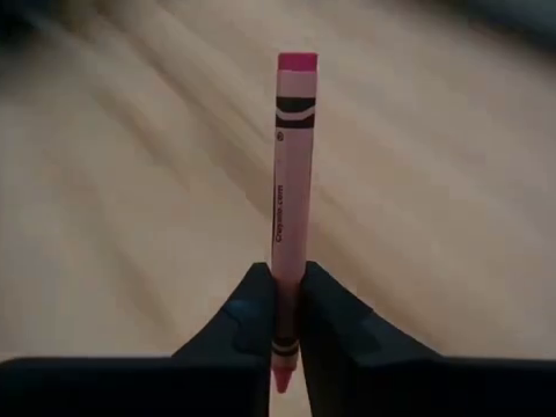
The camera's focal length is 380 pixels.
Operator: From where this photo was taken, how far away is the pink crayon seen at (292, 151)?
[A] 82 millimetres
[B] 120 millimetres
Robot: [A] 82 millimetres
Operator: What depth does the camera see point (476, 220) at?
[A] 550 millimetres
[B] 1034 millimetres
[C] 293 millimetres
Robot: [C] 293 millimetres
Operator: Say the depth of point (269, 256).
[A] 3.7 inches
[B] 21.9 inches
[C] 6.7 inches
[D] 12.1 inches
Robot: [D] 12.1 inches
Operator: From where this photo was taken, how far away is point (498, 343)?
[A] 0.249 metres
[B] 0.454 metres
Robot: [A] 0.249 metres
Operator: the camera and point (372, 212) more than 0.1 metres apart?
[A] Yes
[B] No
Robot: [A] Yes
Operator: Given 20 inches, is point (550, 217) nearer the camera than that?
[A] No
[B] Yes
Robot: [B] Yes
